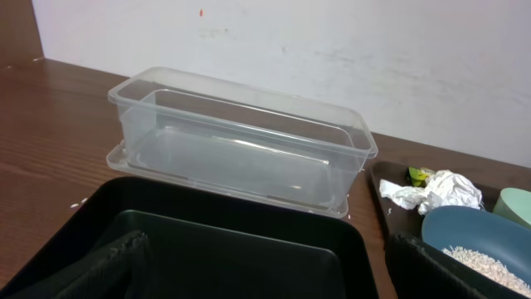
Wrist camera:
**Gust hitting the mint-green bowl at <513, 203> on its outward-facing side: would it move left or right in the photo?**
Left

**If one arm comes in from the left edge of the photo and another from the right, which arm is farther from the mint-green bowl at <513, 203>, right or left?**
Left

